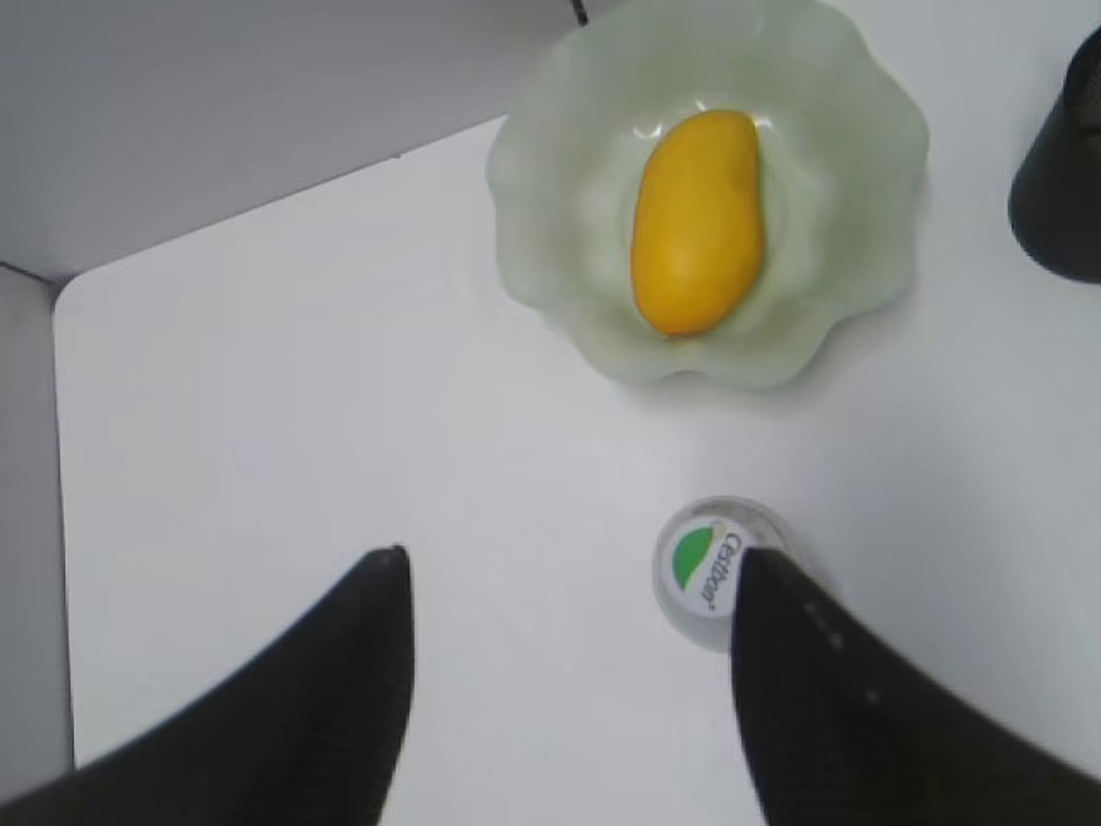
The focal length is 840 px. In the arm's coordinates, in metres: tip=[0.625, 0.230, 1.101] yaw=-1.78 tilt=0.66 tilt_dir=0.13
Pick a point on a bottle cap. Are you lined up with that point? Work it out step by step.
Bottle cap: at (709, 570)
Where the gripper would land, going straight down: (678, 602)
Gap right in the image: about 0.010 m
Gap up in the image: about 0.009 m
Image right, in the arm's axes = (cos(yaw), sin(yaw)) = (cos(-1.78), sin(-1.78)) = (-0.208, -0.978)
Image up, in the arm's axes = (-sin(yaw), cos(yaw)) = (0.978, -0.208)
Move = gap right * image right + gap up * image up = 0.010 * (-0.208, -0.978) + 0.009 * (0.978, -0.208) = (0.007, -0.012) m
Target = tip + move = (0.625, 0.230) + (0.007, -0.012) = (0.632, 0.218) m
Distance to move = sqrt(0.007^2 + (-0.012)^2) = 0.014 m
Lined up (within 0.02 m)? 0.014 < 0.02, so yes
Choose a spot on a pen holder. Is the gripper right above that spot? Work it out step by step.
Pen holder: at (1067, 172)
Where the gripper would land, going straight down: (678, 602)
Gap right in the image: about 0.154 m
Gap up in the image: about 0.174 m
Image right, in the arm's axes = (cos(yaw), sin(yaw)) = (cos(-1.78), sin(-1.78)) = (-0.208, -0.978)
Image up, in the arm's axes = (-sin(yaw), cos(yaw)) = (0.978, -0.208)
Move = gap right * image right + gap up * image up = 0.154 * (-0.208, -0.978) + 0.174 * (0.978, -0.208) = (0.138, -0.187) m
Target = tip + move = (0.625, 0.230) + (0.138, -0.187) = (0.763, 0.043) m
Distance to move = sqrt(0.138^2 + (-0.187)^2) = 0.232 m
Lined up (within 0.02 m)? 0.232 >= 0.02, so no
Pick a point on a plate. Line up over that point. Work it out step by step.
Plate: at (551, 191)
Where the gripper would land, going straight down: (678, 602)
Gap right in the image: about -0.077 m
Gap up in the image: about 0.216 m
Image right, in the arm's axes = (cos(yaw), sin(yaw)) = (cos(-1.78), sin(-1.78)) = (-0.208, -0.978)
Image up, in the arm's axes = (-sin(yaw), cos(yaw)) = (0.978, -0.208)
Move = gap right * image right + gap up * image up = -0.077 * (-0.208, -0.978) + 0.216 * (0.978, -0.208) = (0.227, 0.030) m
Target = tip + move = (0.625, 0.230) + (0.227, 0.030) = (0.852, 0.260) m
Distance to move = sqrt(0.227^2 + 0.030^2) = 0.229 m
Lined up already (within 0.02 m)? 0.229 >= 0.02, so no
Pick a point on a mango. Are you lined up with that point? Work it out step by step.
Mango: at (697, 214)
Where the gripper would land, going straight down: (678, 602)
Gap right in the image: about 0.002 m
Gap up in the image: about 0.183 m
Image right, in the arm's axes = (cos(yaw), sin(yaw)) = (cos(-1.78), sin(-1.78)) = (-0.208, -0.978)
Image up, in the arm's axes = (-sin(yaw), cos(yaw)) = (0.978, -0.208)
Move = gap right * image right + gap up * image up = 0.002 * (-0.208, -0.978) + 0.183 * (0.978, -0.208) = (0.179, -0.040) m
Target = tip + move = (0.625, 0.230) + (0.179, -0.040) = (0.804, 0.190) m
Distance to move = sqrt(0.179^2 + (-0.040)^2) = 0.183 m
Lined up (within 0.02 m)? 0.183 >= 0.02, so no
